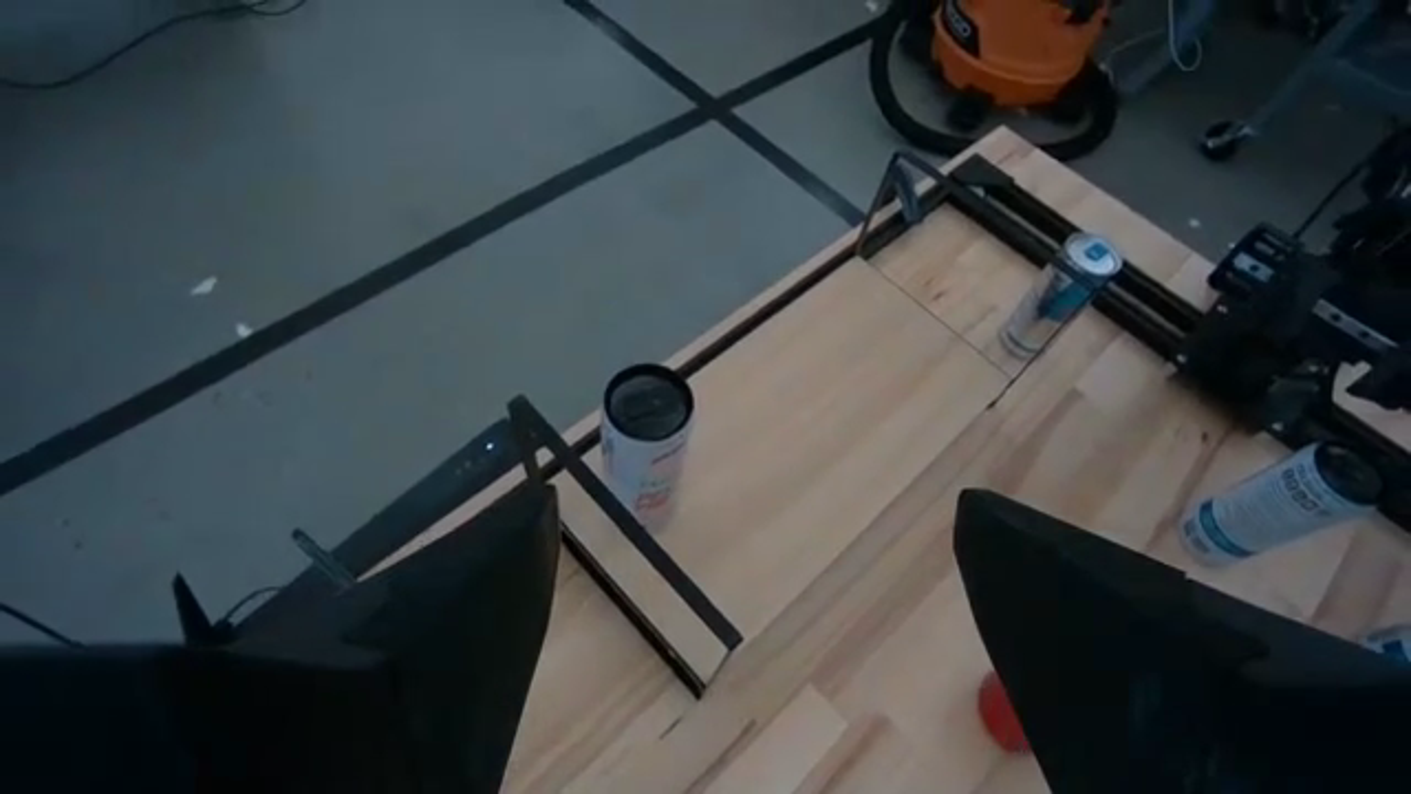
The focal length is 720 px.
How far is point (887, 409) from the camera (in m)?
0.64
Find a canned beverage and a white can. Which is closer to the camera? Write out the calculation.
Canned beverage: at (1070, 279), depth ≈ 65.4 cm
White can: at (1315, 488), depth ≈ 52.5 cm
Depths: 52.5 < 65.4
Closer: white can
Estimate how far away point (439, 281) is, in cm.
175.3
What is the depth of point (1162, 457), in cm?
70.6
